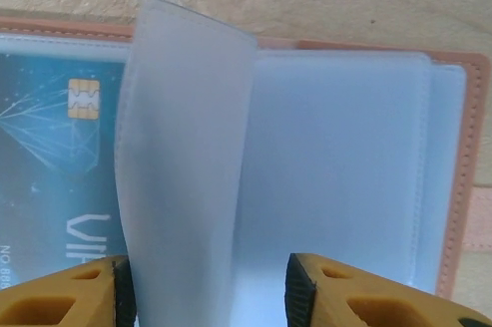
> What move in the plane at right angles to the fingers makes the tool tip face the blue credit card at (41, 154) head-on? I need it in cm.
left: 5.0 / up: 1.6
> How much more forward travel do the fingers need to be level with the card holder at (462, 193)? I need it in cm. Leave out the unit.
3.5
> Relative to the hand, does the card holder at (462, 193) fall on the left or right?
right
> Report the distance the blue credit card at (41, 154) lies ahead of the fingertips along the gripper's heading. I need it in cm. Leave out the unit.
2.9
